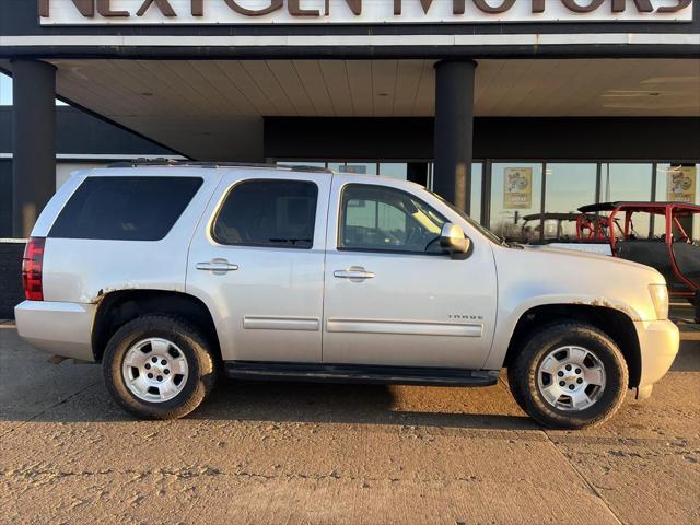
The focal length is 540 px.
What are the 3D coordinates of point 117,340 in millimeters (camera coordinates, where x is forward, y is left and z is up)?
(4223, 1805, -607)

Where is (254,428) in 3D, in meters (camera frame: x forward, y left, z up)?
(4.17, 0.73, -1.27)

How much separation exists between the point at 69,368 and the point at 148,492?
3132 mm

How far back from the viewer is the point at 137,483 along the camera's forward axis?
3303mm

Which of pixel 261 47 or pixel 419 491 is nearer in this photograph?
pixel 419 491

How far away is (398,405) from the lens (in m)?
4.67

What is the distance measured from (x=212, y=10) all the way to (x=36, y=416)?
5.65 metres

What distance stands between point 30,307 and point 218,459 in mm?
1993

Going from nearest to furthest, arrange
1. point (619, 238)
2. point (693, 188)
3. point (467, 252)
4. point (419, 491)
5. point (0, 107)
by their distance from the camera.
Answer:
point (419, 491) → point (467, 252) → point (619, 238) → point (693, 188) → point (0, 107)

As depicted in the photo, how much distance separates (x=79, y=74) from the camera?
28.7 ft

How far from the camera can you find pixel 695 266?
7.50 m

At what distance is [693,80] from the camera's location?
351 inches

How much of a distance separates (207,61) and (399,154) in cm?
514

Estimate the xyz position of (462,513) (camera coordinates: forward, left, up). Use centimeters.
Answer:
(302, -62, -139)

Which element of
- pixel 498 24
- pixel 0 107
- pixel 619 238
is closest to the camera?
pixel 498 24

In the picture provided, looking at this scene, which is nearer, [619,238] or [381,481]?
[381,481]

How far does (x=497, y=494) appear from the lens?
10.6ft

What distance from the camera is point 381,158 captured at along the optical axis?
12.0 m

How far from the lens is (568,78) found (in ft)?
28.5

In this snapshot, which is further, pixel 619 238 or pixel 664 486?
pixel 619 238

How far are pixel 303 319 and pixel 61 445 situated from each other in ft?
6.25

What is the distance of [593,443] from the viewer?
3975mm

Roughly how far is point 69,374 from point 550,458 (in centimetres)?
462
